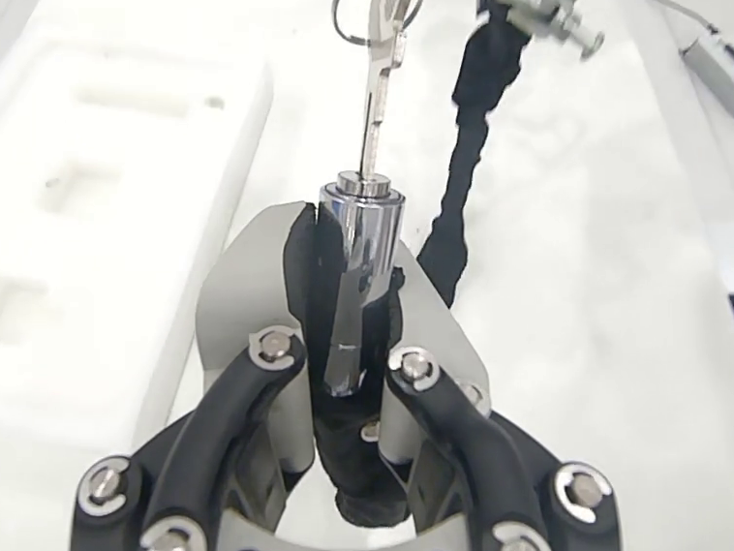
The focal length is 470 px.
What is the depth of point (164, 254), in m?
0.296
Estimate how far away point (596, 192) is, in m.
0.371
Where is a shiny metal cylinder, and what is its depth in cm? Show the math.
Pixel: (357, 209)
Endpoints: (332, 393), (365, 178)
Span in the image = √((365 - 332)² + (393 - 178)²) = 218 px
True span ≈ 5.0 cm
Depth = focal length × true span / span in the image = 470 × 5.0 / 218 = 10.8 cm
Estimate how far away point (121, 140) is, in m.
0.344
